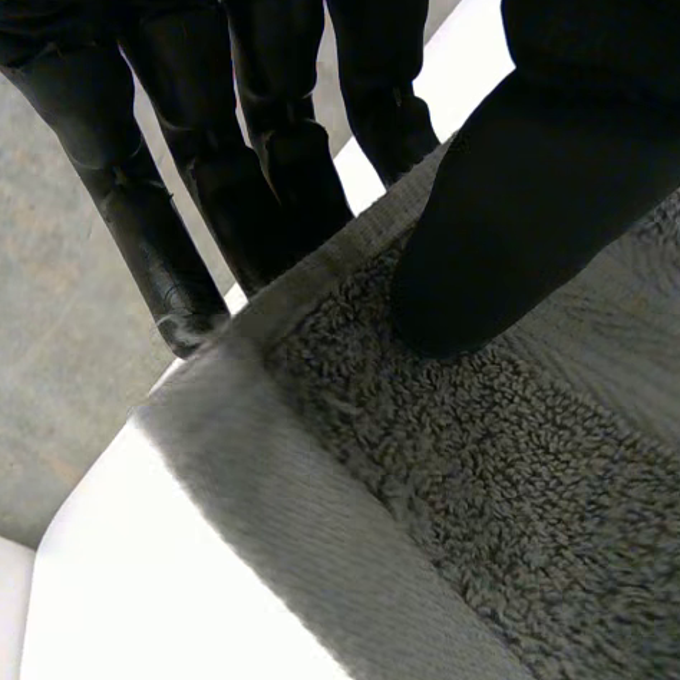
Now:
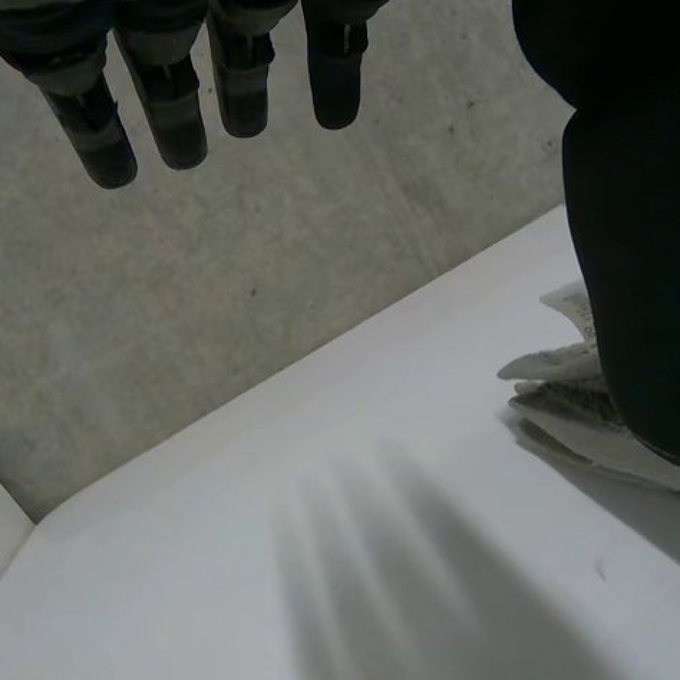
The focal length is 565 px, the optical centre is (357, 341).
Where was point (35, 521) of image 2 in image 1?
[33, 547]
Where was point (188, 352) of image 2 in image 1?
[115, 318]
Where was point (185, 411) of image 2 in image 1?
[138, 378]
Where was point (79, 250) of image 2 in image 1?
out of view
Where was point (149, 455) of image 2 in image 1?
[121, 436]
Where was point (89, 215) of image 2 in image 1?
out of view
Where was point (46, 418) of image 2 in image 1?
out of view
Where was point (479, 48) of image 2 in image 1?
out of view
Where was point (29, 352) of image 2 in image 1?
out of view
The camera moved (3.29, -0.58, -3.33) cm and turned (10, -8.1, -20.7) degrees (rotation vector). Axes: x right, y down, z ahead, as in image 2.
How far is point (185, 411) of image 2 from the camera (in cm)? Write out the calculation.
Match in image 1: (138, 378)
Lens distortion: small
With the camera's turn undone = (138, 378) rotated by (-10, 8.1, 20.7) degrees = (205, 409)
Parallax in x = 205 - 185 = 20 px
Pixels from centre = 205 - 357 = -152 px
Depth = (focal length · move right - pixels from centre · move ahead) / parallax = (565 · 3.29 - (-152) · (-3.33)) / 20 = (1858.85 - 506.16) / 20 = 1352.69 / 20 = 67.6 cm
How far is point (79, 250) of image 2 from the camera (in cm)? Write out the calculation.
Match in image 1: out of view, so can't triangulate
Depth by eye ≈ 62.4 cm
